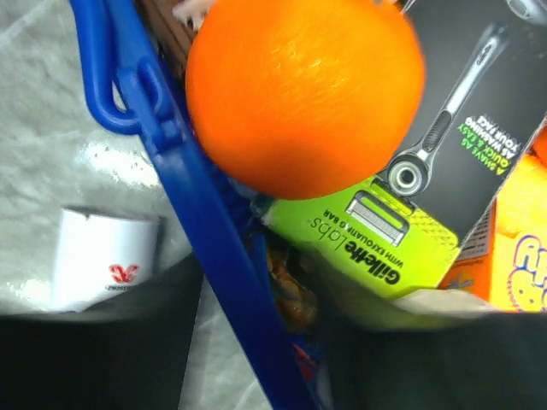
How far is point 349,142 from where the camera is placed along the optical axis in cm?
8.7

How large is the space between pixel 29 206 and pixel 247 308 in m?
0.241

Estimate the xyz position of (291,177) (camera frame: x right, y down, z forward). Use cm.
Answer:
(0.5, -0.8, 9.4)

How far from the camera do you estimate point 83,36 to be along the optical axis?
89 millimetres

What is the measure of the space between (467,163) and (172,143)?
144 mm

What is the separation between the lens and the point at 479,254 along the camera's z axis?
18.7cm

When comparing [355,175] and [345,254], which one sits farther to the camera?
[345,254]

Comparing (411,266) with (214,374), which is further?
(214,374)

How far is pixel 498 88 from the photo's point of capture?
16.3 cm

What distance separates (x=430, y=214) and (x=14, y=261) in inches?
11.77

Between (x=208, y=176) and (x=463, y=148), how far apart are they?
131 millimetres

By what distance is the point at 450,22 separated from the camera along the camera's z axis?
0.160 meters

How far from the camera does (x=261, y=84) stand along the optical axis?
0.082 metres

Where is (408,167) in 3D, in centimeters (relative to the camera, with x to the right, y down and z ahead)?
(6.6, -1.9, 16.1)

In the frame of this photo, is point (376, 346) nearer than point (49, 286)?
Yes

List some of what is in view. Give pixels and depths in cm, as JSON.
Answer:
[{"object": "razor box", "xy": [453, 111], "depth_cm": 16.2}]

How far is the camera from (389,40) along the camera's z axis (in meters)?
0.084

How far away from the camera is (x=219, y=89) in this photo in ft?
0.282
